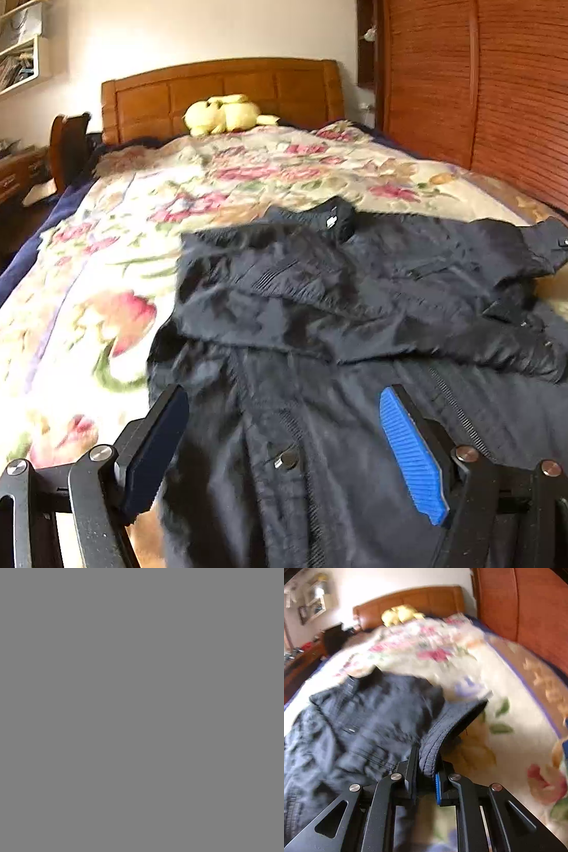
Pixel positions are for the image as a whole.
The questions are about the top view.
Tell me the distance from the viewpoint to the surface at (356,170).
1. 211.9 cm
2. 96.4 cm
2
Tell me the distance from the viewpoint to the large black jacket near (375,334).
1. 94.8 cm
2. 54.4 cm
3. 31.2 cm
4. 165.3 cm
3
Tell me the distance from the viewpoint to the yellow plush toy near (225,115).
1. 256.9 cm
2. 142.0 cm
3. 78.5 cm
2
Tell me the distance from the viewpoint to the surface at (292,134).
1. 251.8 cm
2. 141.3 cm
2
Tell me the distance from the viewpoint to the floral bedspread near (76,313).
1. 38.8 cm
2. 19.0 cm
1
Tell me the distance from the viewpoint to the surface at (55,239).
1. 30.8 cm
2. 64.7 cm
2
